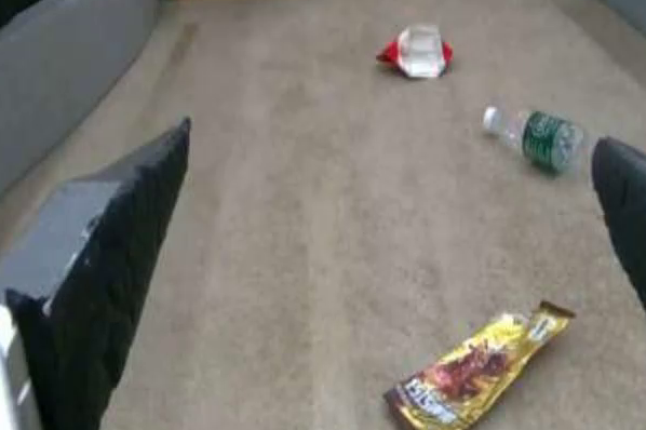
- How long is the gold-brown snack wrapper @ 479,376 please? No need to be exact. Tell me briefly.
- 21 cm end to end.
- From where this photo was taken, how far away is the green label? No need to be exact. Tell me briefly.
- Depth: 81 cm.
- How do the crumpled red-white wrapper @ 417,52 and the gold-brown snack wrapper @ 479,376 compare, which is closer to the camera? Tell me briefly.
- The closer one is the gold-brown snack wrapper.
